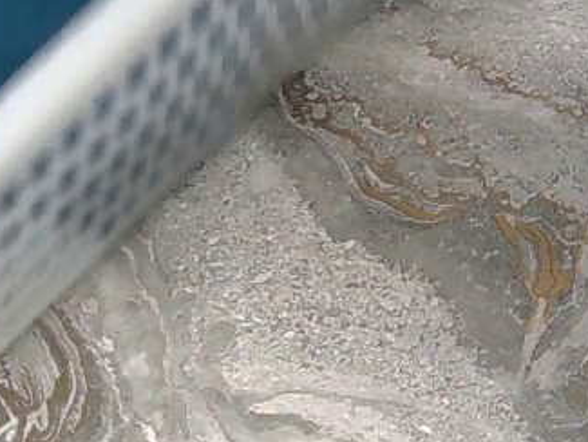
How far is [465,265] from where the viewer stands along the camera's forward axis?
0.204 metres

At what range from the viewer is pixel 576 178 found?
0.201 m

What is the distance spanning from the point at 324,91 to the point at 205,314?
0.274 feet

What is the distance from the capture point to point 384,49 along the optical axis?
0.773ft

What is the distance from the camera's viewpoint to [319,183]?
0.228 m

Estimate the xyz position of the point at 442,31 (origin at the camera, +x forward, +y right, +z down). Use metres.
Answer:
(0.230, 0.050, -0.063)

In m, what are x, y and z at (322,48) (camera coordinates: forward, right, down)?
(0.242, 0.010, -0.060)

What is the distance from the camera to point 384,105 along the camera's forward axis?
0.229m

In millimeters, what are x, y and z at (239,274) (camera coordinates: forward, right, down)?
(228, -17, 17)

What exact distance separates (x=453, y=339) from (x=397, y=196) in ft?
0.153

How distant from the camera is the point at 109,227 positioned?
22.5cm

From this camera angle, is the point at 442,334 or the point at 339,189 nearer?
the point at 442,334

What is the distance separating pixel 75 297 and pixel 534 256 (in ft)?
0.497

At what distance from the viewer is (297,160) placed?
0.767 ft

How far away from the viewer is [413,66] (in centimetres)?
23.0

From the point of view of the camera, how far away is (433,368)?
198mm

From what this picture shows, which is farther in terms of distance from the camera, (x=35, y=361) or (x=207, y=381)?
(x=35, y=361)

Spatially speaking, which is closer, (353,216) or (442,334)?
(442,334)

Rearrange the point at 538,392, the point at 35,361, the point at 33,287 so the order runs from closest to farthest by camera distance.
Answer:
the point at 538,392
the point at 33,287
the point at 35,361

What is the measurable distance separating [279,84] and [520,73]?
0.080 m

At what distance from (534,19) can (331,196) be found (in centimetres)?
8.7

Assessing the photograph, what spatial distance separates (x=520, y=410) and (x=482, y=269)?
4.0cm

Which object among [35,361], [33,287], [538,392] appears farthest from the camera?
[35,361]
